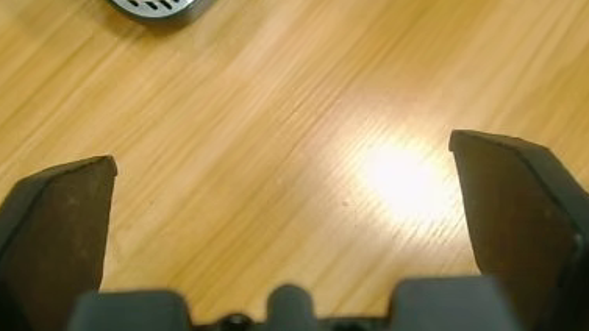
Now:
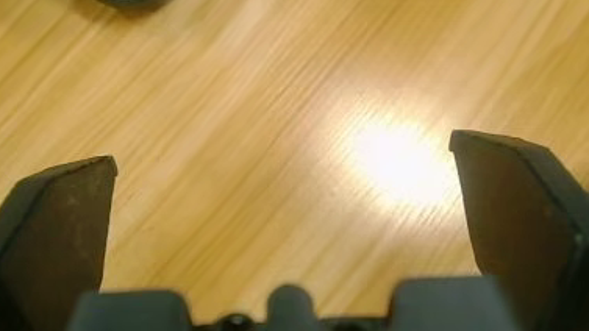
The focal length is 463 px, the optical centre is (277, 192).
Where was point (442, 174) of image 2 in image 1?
[451, 188]
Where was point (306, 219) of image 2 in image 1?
[320, 228]
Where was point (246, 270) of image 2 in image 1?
[260, 276]
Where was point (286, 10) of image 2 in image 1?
[303, 30]
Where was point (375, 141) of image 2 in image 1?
[387, 154]
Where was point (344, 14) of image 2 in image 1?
[358, 35]
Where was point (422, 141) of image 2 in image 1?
[431, 156]
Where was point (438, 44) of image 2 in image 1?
[447, 64]
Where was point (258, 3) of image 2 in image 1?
[277, 23]
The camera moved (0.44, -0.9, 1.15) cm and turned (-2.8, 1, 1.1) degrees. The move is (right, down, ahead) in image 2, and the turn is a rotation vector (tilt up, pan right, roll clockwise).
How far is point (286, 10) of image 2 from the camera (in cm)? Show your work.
Match in image 1: (303, 30)
Lens distortion: small
Corrected for the turn = (303, 30) rotated by (2.8, -1, -1.1) degrees = (292, 4)
Parallax in x = 292 − 286 = 6 px, too small to triangulate
Depth by eye ≈ 29.3 cm
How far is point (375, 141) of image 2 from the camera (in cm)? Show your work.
Match in image 1: (387, 154)
Lens distortion: small
Corrected for the turn = (387, 154) rotated by (2.8, -1, -1.1) degrees = (378, 129)
Parallax in y = 129 − 141 = -12 px
Pixels from centre = 129 − 192 = -63 px
Depth = (focal length × move down − pixels from centre × move ahead) / parallax = (463 × (-0.9) − (-63) × 1.15) / (-12) = (-416.7 − (-72.45)) / (-12) = -344.25 / (-12) = 28.7 cm
